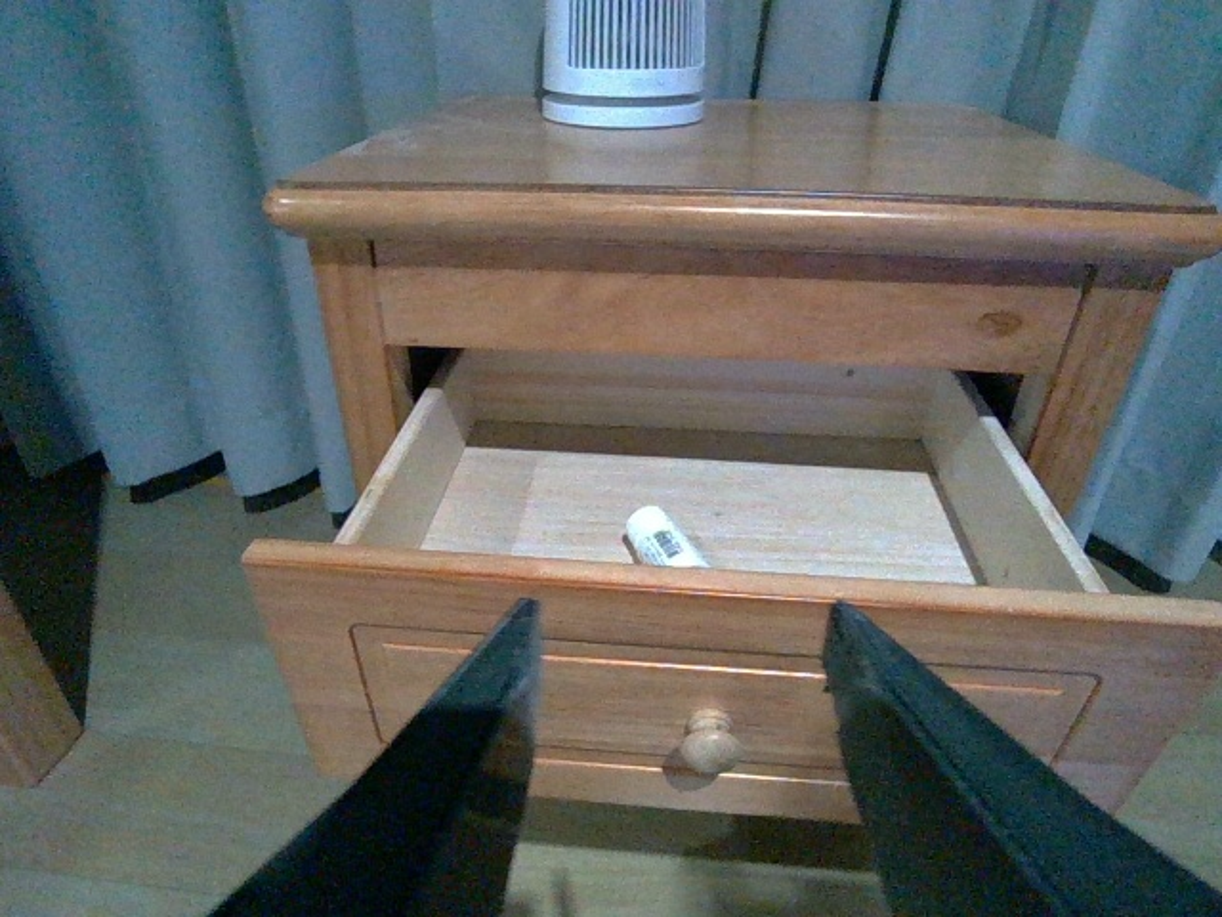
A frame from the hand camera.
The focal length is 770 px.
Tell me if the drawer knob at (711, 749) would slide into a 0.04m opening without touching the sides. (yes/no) Yes.
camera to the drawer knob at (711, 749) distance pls Approx. 0.310m.
